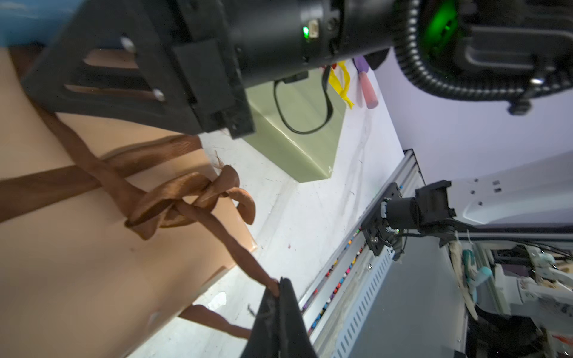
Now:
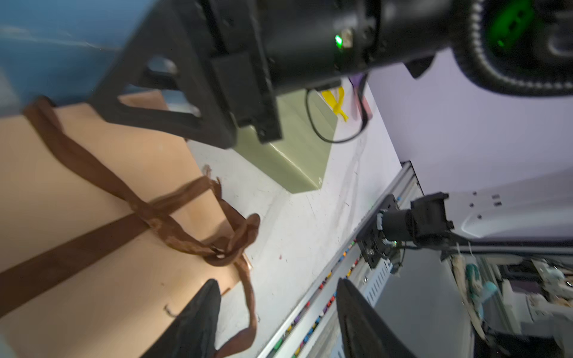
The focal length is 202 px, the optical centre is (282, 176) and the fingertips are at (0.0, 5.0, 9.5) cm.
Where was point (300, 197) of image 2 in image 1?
[308, 186]
